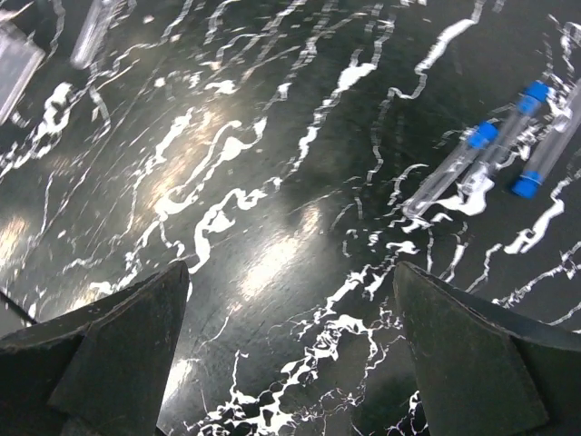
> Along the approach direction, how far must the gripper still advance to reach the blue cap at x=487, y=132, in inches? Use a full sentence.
The approach-axis offset between the TCP and the blue cap at x=487, y=132 is 4.9 in.
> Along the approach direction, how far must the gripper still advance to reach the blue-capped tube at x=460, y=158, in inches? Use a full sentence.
The approach-axis offset between the TCP and the blue-capped tube at x=460, y=158 is 4.8 in.
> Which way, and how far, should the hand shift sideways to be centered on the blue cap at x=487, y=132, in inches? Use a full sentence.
The arm's lateral step to align the jaws with the blue cap at x=487, y=132 is 5.4 in to the right.
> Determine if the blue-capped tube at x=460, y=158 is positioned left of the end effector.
no
